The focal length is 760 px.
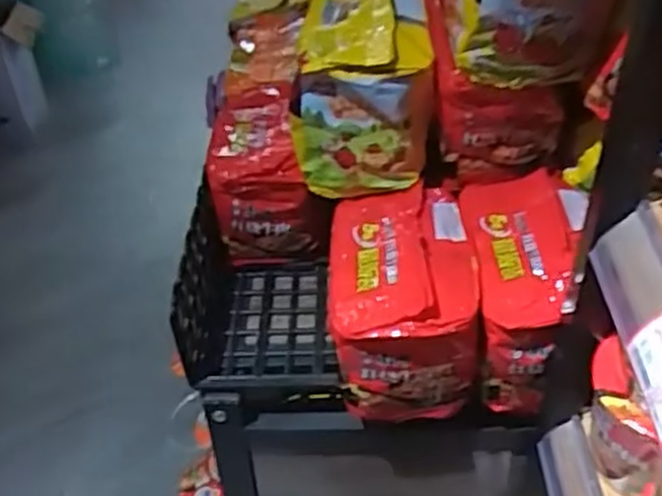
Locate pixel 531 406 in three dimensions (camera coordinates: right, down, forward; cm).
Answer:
(20.1, 16.0, 76.9)

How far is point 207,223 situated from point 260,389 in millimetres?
214

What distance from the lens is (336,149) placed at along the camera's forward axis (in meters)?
0.770

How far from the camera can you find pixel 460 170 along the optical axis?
798 mm

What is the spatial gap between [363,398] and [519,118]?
0.311 metres

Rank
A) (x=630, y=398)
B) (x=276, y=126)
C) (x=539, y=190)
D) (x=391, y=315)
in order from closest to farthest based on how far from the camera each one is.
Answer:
(x=630, y=398) → (x=391, y=315) → (x=539, y=190) → (x=276, y=126)

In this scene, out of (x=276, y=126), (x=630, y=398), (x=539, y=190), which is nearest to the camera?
(x=630, y=398)

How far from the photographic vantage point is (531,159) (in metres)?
0.788

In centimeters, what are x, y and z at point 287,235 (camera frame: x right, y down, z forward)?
(-5.0, -1.5, 87.4)

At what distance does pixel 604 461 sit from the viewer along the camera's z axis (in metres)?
0.660

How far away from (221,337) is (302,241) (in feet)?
0.474

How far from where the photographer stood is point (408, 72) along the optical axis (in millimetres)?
714

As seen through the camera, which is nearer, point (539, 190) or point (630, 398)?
point (630, 398)

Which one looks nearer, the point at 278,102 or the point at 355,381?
the point at 355,381

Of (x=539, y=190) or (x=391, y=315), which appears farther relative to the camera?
(x=539, y=190)

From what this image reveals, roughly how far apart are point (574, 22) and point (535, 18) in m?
0.034

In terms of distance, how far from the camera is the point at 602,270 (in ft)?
1.901

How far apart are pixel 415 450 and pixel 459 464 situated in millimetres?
57

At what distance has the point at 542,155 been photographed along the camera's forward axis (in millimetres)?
785

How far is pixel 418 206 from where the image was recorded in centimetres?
76.8

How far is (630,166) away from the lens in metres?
0.541

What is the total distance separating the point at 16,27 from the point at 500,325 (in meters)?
2.361

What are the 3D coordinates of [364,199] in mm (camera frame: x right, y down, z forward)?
(35, -51, 810)
